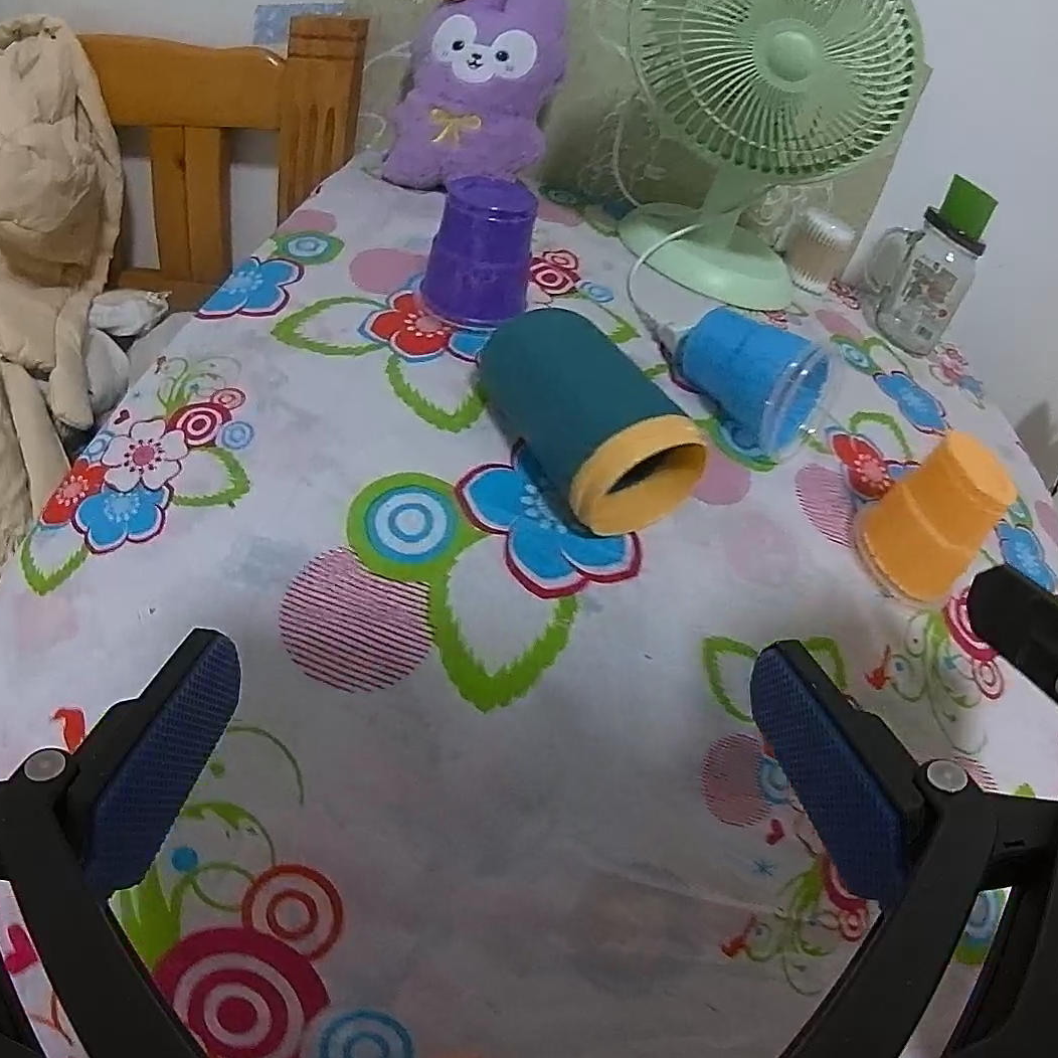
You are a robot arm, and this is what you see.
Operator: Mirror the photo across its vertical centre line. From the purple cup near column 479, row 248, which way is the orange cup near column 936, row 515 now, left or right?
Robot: left
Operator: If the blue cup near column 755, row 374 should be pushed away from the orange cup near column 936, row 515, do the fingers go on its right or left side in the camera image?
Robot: right
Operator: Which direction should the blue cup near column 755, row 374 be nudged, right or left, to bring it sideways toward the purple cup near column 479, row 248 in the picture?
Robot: left
